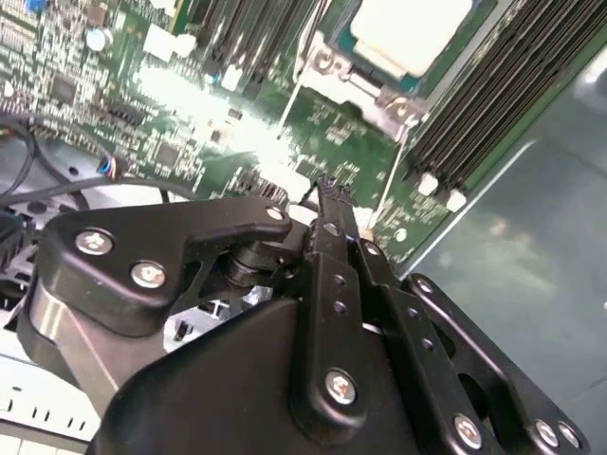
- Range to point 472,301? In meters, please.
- 0.264 meters
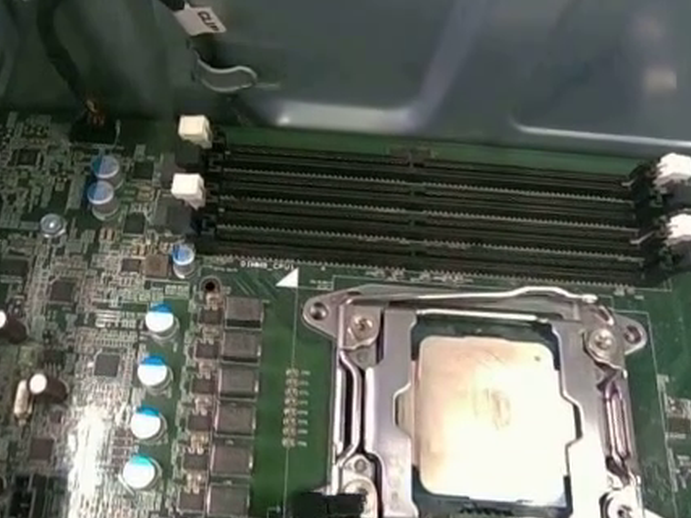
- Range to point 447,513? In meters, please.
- 0.169 meters
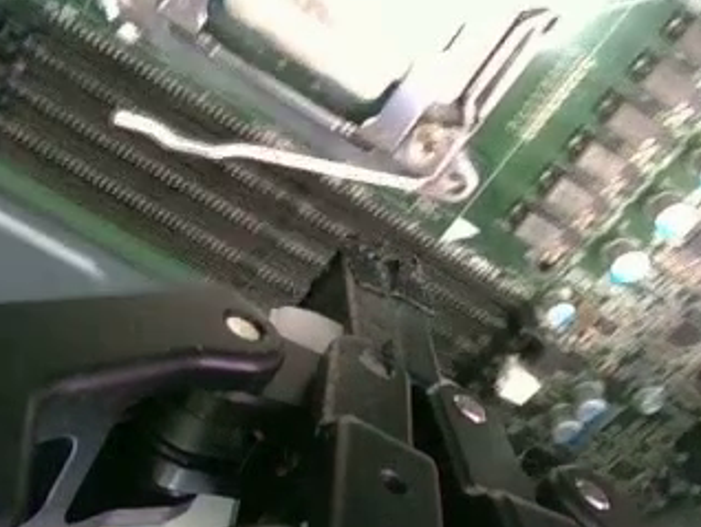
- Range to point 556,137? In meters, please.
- 0.202 meters
